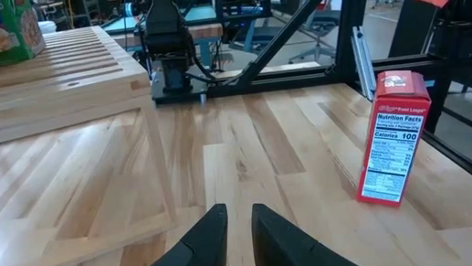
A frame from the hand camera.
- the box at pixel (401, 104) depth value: 10.0 in
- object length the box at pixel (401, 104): 5.3 in
